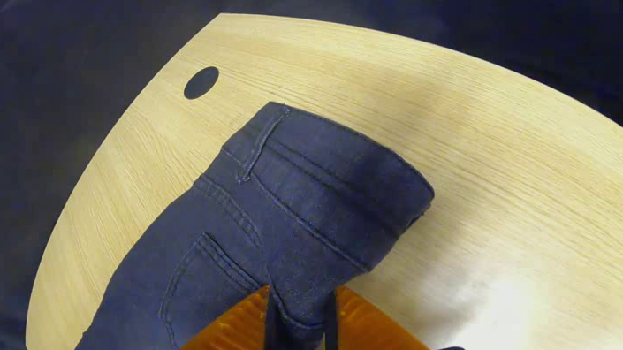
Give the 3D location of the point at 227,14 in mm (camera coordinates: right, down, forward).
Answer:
(-143, -319, 408)

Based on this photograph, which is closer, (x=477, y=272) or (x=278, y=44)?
(x=477, y=272)

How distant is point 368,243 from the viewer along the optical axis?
0.153 m

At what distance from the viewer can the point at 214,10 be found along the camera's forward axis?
0.395 m

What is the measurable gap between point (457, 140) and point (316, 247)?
134mm

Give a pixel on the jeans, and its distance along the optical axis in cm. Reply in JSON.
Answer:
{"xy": [293, 215], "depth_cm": 17.2}

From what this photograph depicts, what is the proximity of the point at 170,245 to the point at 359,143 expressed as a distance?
0.546ft

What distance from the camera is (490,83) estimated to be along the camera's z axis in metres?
0.202

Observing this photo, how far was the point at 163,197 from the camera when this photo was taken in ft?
0.821

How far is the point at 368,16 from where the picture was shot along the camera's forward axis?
1.729 ft

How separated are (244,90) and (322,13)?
0.376m

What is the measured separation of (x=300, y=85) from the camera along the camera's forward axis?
0.264 metres

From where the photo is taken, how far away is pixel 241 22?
1.224 ft

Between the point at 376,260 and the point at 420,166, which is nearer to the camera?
the point at 376,260

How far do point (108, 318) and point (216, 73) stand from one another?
0.337m

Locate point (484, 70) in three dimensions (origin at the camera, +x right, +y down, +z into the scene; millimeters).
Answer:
(162, -108, 210)

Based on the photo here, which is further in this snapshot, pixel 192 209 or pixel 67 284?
pixel 67 284

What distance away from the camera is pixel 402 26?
0.560m

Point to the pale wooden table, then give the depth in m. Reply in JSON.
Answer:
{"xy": [523, 135], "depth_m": 0.174}
